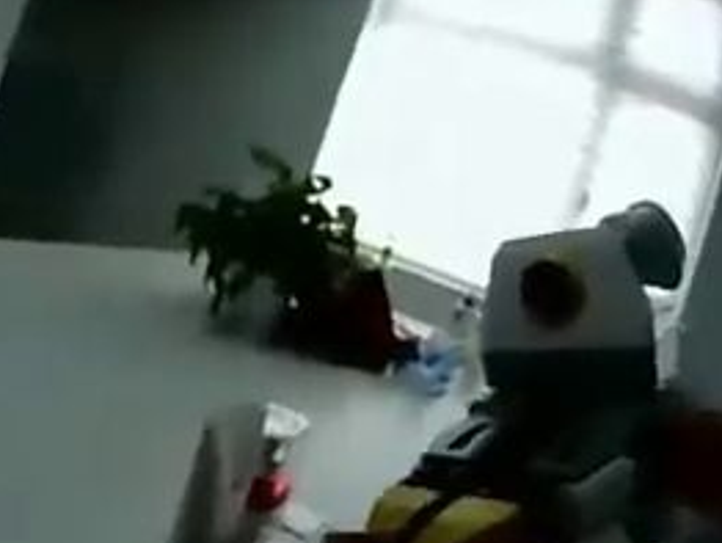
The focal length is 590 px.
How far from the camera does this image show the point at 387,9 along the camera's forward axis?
8.767ft

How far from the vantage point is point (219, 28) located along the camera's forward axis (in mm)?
2818

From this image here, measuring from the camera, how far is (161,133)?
2885 mm

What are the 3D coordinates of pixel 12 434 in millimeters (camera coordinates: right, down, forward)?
(-321, 147, 456)

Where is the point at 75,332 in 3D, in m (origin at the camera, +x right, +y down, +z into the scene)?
(-0.414, 0.084, 0.775)

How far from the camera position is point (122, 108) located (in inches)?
115.96

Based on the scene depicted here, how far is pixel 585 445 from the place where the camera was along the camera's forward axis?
0.181 meters

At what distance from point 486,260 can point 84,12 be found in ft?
8.993

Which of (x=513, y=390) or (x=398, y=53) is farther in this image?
(x=398, y=53)

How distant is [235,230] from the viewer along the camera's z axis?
108.7 cm

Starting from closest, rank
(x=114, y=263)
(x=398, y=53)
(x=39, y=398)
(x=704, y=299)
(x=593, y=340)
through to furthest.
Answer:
(x=593, y=340)
(x=39, y=398)
(x=114, y=263)
(x=704, y=299)
(x=398, y=53)

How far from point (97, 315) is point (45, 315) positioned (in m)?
0.107

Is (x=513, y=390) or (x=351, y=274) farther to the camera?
(x=351, y=274)

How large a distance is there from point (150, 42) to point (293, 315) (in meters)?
2.404

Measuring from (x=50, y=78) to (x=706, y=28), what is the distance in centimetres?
358.7

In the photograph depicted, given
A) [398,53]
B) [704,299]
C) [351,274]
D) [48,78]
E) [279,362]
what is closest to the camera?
[279,362]

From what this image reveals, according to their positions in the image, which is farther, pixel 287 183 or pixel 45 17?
pixel 45 17

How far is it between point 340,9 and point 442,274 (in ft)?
4.526

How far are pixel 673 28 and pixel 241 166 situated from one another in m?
2.197

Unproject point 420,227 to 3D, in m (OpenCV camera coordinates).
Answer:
(0.268, -0.200, 2.625)

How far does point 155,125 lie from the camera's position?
289.4 cm

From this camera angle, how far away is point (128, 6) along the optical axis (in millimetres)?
2952

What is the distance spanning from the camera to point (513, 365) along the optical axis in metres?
0.233
